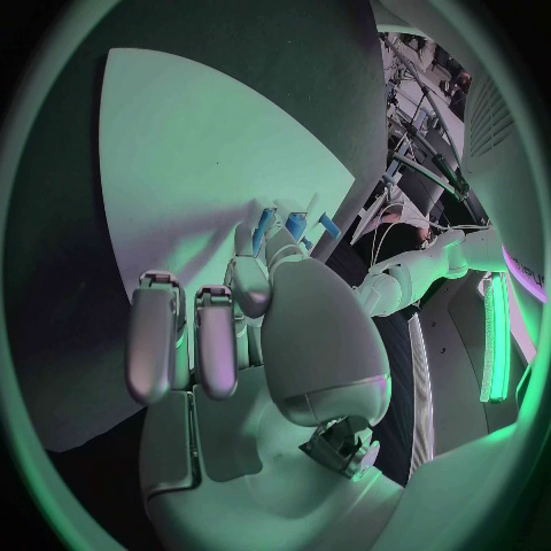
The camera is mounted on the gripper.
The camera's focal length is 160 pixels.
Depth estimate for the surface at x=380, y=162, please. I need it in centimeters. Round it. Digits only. 38
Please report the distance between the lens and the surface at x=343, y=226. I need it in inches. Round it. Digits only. 21
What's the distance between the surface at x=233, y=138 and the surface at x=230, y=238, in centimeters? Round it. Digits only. 7
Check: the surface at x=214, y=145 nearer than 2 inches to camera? No.
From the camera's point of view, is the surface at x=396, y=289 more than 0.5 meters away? No.
